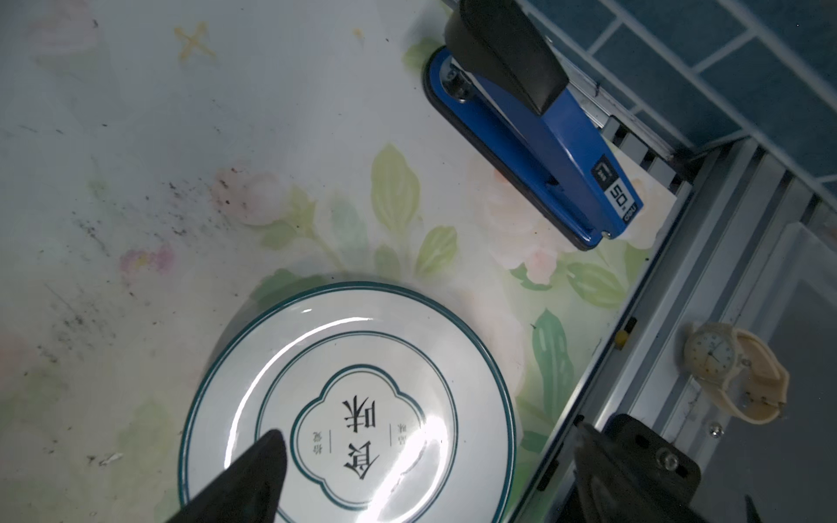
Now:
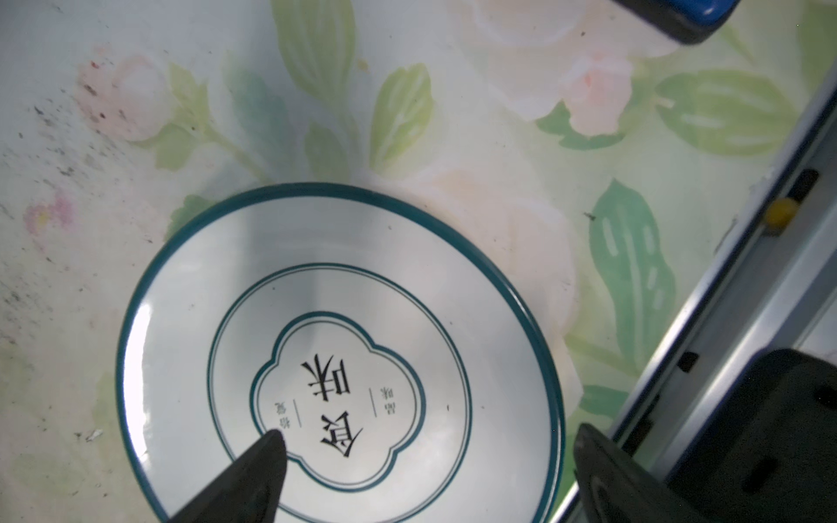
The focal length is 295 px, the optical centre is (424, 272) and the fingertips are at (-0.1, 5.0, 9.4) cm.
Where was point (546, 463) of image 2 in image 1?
[502, 482]
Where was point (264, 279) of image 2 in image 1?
[330, 337]
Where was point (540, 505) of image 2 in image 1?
[496, 513]
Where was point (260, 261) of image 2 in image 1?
[331, 325]
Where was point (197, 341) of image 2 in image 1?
[264, 376]
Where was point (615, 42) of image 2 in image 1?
[550, 241]
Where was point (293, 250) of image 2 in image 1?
[358, 321]
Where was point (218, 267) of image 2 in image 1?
[300, 325]
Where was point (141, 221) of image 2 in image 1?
[233, 279]
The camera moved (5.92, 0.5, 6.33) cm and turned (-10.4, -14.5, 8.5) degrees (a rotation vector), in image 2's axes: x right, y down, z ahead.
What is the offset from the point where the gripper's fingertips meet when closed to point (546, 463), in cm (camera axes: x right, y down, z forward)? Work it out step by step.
Match in image 1: (502, 482)
Lens distortion: small
With the camera's turn undone = (502, 482) rotated by (10.4, 14.5, -8.5) degrees = (604, 409)
Shift in x = 604 − 546 = 58 px
Pixels from centre = 604 − 424 = 180 px
Depth = (focal length × move right − pixels from centre × move ahead) ÷ shift = (295 × 5.92 − 180 × 6.33) ÷ 58 = (1746.4 − 1139.4) ÷ 58 = 607 ÷ 58 = 10.5 cm
Right of the camera ≈ 4.3 cm
Down from the camera ≈ 6.3 cm
Offset = (right, down, depth) − fingertips = (4.3, 6.3, 10.5) − (-0.1, 5.0, 9.4) = (4.4, 1.3, 1.1) cm
Between the fingers? maybe
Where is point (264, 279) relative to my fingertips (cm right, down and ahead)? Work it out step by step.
Match in image 1: (330, 337)
Lens distortion: small
With the camera's turn undone = (330, 337) rotated by (10.4, 14.5, -8.5) degrees = (415, 288)
Shift in x = 415 − 264 = 151 px
Pixels from centre = 415 − 424 = -9 px
Depth = (focal length × move right − pixels from centre × move ahead) ÷ shift = (295 × 5.92 − (-9) × 6.33) ÷ 151 = (1746.4 − (-56.97)) ÷ 151 = 1803.37 ÷ 151 = 11.9 cm
Right of the camera = (x − centre x) × depth ÷ focal length = (264 − 424) × 11.9 ÷ 295 = -6.5 cm
Down from the camera = (y − centre y) × depth ÷ focal length = (279 − 272) × 11.9 ÷ 295 = 0.3 cm
Offset = (right, down, depth) − fingertips = (-6.5, 0.3, 11.9) − (-0.1, 5.0, 9.4) = (-6.4, -4.7, 2.5) cm
Between the fingers? no
